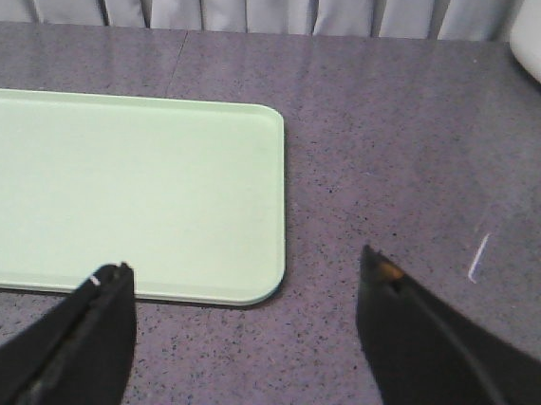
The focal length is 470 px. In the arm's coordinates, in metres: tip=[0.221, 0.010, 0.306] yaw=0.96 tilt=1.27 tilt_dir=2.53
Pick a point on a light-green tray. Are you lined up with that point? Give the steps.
Light-green tray: at (57, 186)
Going straight down, the gripper lands: below the image
Error right in the image ≈ -0.170 m
Error up in the image ≈ 0.258 m
Image right, in the arm's axes = (cos(yaw), sin(yaw)) = (cos(0.96), sin(0.96)) = (0.574, 0.819)
Image up, in the arm's axes = (-sin(yaw), cos(yaw)) = (-0.819, 0.574)
Move = error right * image right + error up * image up = -0.170 * (0.574, 0.819) + 0.258 * (-0.819, 0.574) = (-0.309, 0.009) m
New position = tip + move = (0.221, 0.010) + (-0.309, 0.009) = (-0.088, 0.019) m
Length of the move = sqrt((-0.309)^2 + 0.009^2) = 0.309 m
Lined up (within 0.02 m)? 0.309 >= 0.02, so no
